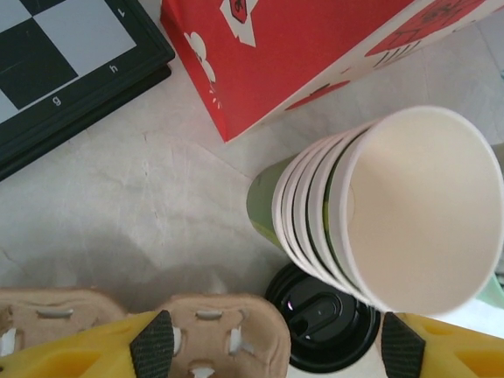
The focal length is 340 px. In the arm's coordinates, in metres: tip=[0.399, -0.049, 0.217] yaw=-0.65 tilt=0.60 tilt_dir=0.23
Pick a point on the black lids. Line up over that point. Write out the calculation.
Black lids: pixel (324, 318)
Going straight down, the gripper lands at: (176, 245)
Gap right in the image ~ 0.119 m
Gap up in the image ~ -0.067 m
Image right, in the arm's axes = (cos(yaw), sin(yaw)) = (cos(-0.65), sin(-0.65)) = (0.796, -0.605)
Image up, in the arm's axes = (-sin(yaw), cos(yaw)) = (0.605, 0.796)
Move = gap right * image right + gap up * image up = 0.119 * (0.796, -0.605) + (-0.067) * (0.605, 0.796) = (0.054, -0.125) m
Target = tip + move = (0.399, -0.049) + (0.054, -0.125) = (0.453, -0.174) m
Length of the move = sqrt(0.054**2 + (-0.125)**2) = 0.136 m
Lined up to begin with (within 0.02 m)? 0.136 >= 0.02, so no
